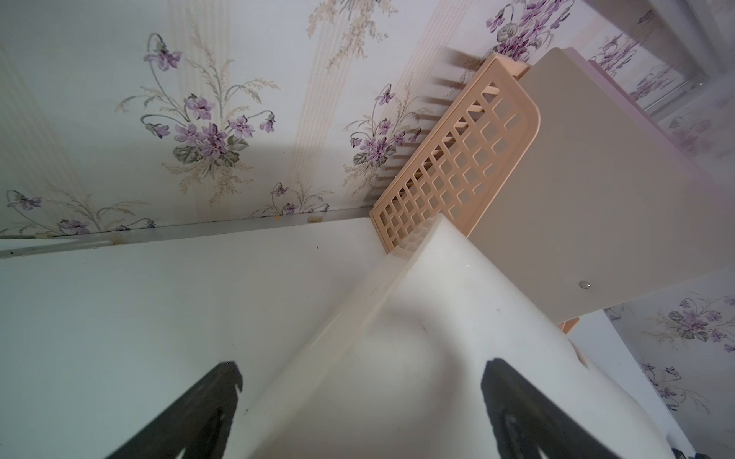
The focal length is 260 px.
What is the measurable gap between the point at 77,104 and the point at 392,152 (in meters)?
0.330

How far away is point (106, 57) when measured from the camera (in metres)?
0.184

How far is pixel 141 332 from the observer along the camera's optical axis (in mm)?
257

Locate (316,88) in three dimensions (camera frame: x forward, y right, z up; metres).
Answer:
(0.265, -0.047, 0.133)

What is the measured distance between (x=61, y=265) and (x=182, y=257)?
0.099m

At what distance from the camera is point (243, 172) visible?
315 mm

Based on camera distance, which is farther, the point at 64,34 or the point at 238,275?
the point at 238,275

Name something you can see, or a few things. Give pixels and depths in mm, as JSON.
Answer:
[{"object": "chest", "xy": [436, 317], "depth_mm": 121}]

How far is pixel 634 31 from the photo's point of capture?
0.373m

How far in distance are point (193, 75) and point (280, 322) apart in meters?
0.252

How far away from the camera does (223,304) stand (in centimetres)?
29.9

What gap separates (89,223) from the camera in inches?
11.13

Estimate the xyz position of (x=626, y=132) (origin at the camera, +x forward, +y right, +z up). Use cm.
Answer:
(23.2, 23.8, 7.9)

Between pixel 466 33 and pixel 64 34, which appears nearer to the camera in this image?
pixel 64 34

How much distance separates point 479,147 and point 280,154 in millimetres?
228

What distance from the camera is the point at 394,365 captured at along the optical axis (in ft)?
0.341

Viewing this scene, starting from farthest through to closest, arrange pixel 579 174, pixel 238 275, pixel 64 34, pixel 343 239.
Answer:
1. pixel 343 239
2. pixel 238 275
3. pixel 579 174
4. pixel 64 34

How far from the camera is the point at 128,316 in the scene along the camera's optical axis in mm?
259
